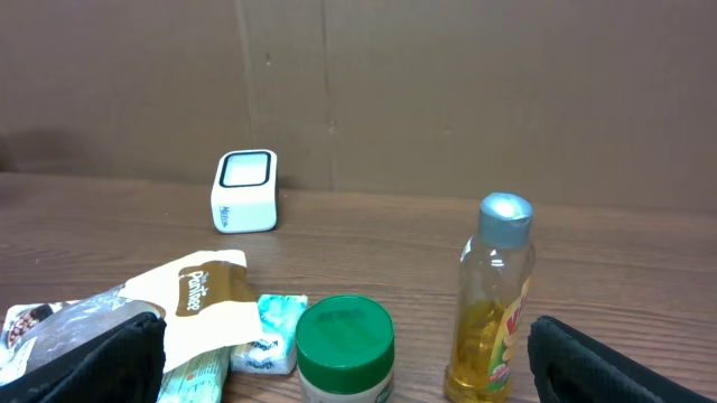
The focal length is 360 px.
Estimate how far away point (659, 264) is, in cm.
42.8
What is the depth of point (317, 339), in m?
0.23
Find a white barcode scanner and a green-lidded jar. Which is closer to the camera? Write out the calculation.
White barcode scanner: at (244, 188), depth ≈ 51.2 cm
Green-lidded jar: at (344, 328), depth ≈ 23.3 cm
Depths: 23.3 < 51.2
Closer: green-lidded jar
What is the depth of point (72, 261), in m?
0.47
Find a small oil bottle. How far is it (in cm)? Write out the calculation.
Position in the image: (499, 252)
Edge pixels: (460, 294), (524, 305)
Size in pixels = sqrt((524 - 460)^2 + (305 - 294)^2) = 65 px
Real size ≈ 4.0 cm
Distance from the camera = focal length * real size / size in pixels = 360 * 4.0 / 65 = 22.2 cm
